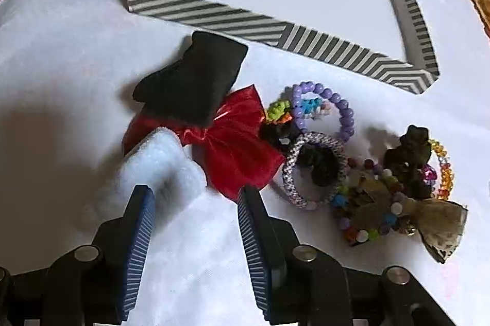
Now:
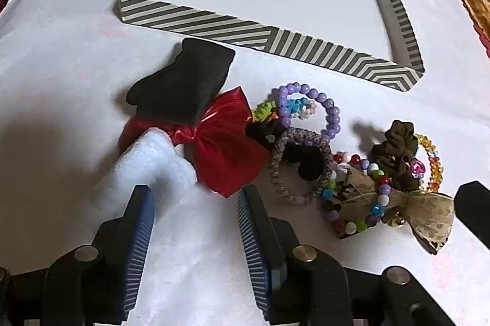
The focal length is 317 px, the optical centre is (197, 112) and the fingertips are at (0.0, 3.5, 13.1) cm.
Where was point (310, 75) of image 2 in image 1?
[325, 74]
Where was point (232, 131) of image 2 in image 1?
[245, 132]
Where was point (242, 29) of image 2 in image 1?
[256, 23]
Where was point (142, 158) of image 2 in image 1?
[150, 160]
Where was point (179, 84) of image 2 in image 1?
[190, 80]
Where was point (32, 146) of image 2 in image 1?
[33, 142]
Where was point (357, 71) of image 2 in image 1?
[372, 72]
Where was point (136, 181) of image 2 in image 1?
[139, 183]
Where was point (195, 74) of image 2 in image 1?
[206, 70]
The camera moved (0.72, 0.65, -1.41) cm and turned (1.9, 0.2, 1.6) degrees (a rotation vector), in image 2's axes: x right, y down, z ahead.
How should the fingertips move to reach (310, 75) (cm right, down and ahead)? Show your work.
Same point in image 1: (325, 74)
Lens distortion: too large to triangulate
Depth ≈ 30.0 cm
Right of the camera ≈ 11.2 cm
Down from the camera ≈ -3.7 cm
Offset = (right, down, depth) − fingertips = (11.2, -3.7, 30.0) − (0.0, 3.5, 13.1) = (11.2, -7.2, 16.9) cm
Is that point where the fingertips would close? no
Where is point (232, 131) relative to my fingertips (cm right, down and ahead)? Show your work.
Same point in image 1: (245, 132)
Lens distortion: small
Without the rotation = (245, 132) rotated by (-1.9, -0.2, -1.6) degrees = (245, 141)
Parallax in x = 245 − 232 = 13 px
Pixels from centre = 245 − 197 = 48 px
Depth = (focal length × move right − pixels from centre × move ahead) ÷ parallax = (317 × 0.72 − 48 × (-1.41)) ÷ 13 = (228.24 − (-67.68)) ÷ 13 = 295.92 ÷ 13 = 22.8 cm
Right of the camera = (x − centre x) × depth ÷ focal length = (232 − 197) × 22.8 ÷ 317 = 2.5 cm
Down from the camera = (y − centre y) × depth ÷ focal length = (131 − 112) × 22.8 ÷ 317 = 1.4 cm
Offset = (right, down, depth) − fingertips = (2.5, 1.4, 22.8) − (0.0, 3.5, 13.1) = (2.5, -2.1, 9.7) cm
Is that point where the fingertips would close? no
